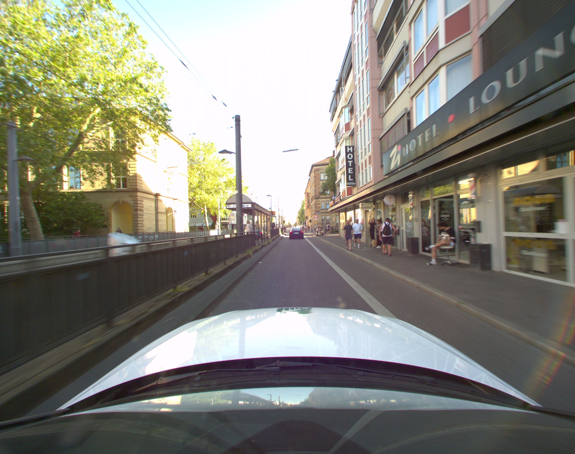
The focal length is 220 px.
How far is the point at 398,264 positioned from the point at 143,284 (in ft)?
25.2

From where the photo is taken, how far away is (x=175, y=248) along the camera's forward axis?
3.97 metres

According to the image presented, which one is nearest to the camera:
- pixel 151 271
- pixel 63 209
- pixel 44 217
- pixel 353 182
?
pixel 151 271

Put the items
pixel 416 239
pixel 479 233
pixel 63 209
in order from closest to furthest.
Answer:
pixel 479 233 → pixel 416 239 → pixel 63 209

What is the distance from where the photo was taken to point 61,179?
12488 mm

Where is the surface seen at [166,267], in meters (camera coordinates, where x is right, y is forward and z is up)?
(-2.18, 3.74, -0.71)

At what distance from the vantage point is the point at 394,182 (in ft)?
31.0

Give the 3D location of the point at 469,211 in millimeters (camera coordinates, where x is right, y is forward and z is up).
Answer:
(5692, 6900, 440)

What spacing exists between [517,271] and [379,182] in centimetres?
648

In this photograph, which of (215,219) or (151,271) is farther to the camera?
(215,219)

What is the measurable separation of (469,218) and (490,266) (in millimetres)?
1592

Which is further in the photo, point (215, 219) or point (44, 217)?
point (215, 219)

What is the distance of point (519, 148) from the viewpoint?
4.80m

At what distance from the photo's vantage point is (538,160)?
191 inches

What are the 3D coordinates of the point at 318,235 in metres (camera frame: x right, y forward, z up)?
(3.93, 31.91, -1.39)

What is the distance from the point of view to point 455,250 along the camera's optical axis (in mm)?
7180

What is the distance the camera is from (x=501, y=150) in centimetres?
494

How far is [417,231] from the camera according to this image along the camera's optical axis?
960 cm

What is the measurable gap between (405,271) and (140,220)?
29519 millimetres

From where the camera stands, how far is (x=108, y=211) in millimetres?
25706

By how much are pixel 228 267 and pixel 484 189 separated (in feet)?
25.7

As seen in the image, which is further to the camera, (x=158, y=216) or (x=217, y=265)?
(x=158, y=216)

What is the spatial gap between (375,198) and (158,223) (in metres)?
28.3
